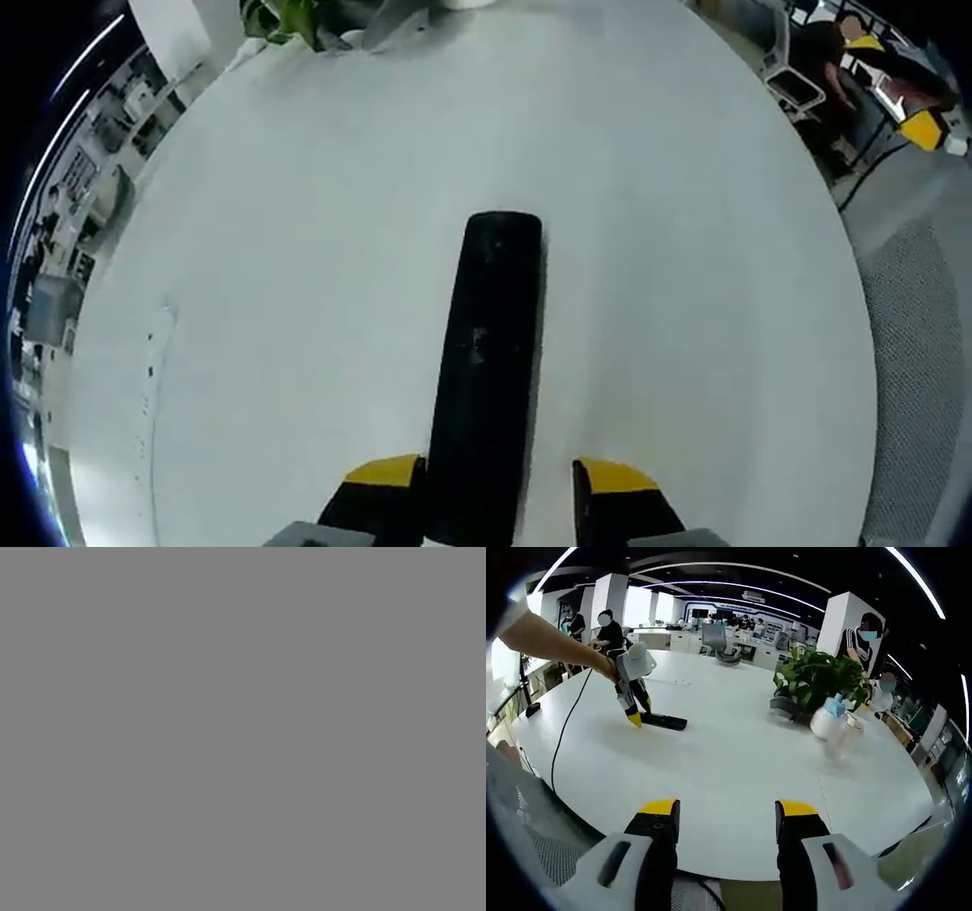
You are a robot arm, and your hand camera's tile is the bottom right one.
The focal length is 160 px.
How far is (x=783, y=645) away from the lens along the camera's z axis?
2721mm

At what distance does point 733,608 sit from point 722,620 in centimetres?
84.5

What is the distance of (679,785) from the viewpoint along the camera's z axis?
273 millimetres

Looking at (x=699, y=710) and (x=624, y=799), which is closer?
(x=624, y=799)

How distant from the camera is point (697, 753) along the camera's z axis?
34.8cm

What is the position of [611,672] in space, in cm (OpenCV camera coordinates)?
(-25.5, -12.8, 27.0)

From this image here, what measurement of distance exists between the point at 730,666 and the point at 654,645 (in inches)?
107.70

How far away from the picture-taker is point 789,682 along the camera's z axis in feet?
1.810

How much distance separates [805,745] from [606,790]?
1.675 ft

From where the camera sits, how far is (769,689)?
2.450ft

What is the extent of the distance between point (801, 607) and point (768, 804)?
6.146m

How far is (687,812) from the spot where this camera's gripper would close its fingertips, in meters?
0.155

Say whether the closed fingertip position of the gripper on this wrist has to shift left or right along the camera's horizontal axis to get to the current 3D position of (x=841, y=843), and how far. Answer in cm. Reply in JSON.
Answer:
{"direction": "right", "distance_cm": 4.4}

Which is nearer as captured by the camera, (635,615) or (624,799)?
(624,799)

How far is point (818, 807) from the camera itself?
0.273m

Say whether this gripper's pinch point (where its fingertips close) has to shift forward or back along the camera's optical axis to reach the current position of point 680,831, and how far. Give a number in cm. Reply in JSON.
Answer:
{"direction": "forward", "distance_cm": 7.8}

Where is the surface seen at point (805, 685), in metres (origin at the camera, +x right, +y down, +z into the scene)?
(0.273, -0.156, 0.500)

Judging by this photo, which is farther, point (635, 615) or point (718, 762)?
point (635, 615)

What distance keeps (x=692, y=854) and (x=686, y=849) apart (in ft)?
0.043

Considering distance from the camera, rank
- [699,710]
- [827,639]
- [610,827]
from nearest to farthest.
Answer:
[610,827] < [699,710] < [827,639]

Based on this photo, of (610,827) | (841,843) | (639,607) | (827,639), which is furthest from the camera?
(639,607)

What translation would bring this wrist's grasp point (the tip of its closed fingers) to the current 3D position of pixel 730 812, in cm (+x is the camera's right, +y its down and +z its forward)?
(-0.7, 8.6, 12.2)

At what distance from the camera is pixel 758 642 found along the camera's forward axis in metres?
2.628

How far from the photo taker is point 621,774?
25.7 centimetres

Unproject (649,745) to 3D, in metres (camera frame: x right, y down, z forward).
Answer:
(-0.178, 0.036, 0.336)

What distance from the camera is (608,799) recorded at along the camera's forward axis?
0.677 ft

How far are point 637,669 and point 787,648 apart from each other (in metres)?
3.203
